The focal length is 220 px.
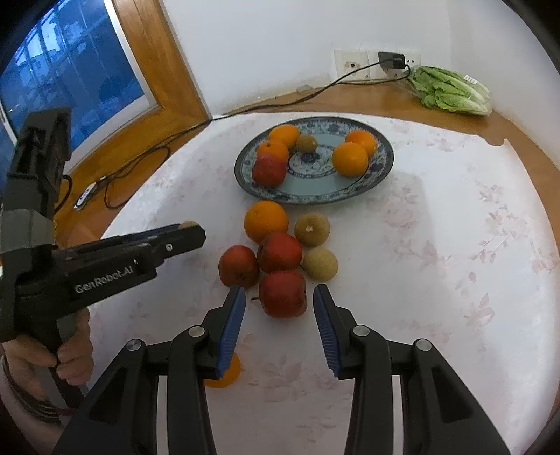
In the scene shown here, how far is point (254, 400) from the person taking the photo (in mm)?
110

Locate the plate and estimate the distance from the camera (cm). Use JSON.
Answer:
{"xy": [315, 201], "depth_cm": 17.9}

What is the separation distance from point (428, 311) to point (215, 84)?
21.35 inches

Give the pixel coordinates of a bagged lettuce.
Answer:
(451, 88)

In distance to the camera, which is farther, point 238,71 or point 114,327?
point 238,71

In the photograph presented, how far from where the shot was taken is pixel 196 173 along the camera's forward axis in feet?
0.928

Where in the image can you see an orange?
(225,380)

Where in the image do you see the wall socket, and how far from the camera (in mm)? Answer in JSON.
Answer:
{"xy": [350, 64], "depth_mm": 381}

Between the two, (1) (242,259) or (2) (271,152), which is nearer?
(1) (242,259)

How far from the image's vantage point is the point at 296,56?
368mm

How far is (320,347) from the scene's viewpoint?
0.410 feet

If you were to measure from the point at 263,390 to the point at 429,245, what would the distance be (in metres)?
0.164

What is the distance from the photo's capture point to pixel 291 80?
41.5cm

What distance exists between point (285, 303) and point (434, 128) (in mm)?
327

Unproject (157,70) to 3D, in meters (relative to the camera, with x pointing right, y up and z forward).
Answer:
(-0.268, 0.360, 0.312)

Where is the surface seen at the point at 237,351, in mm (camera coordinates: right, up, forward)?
(-30, -81, 133)

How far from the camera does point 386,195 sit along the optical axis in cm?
18.4

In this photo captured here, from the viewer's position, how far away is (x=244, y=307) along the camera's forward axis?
0.358 ft

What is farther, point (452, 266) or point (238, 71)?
point (238, 71)

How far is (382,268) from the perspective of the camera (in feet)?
0.477

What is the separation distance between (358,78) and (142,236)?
1.841 feet
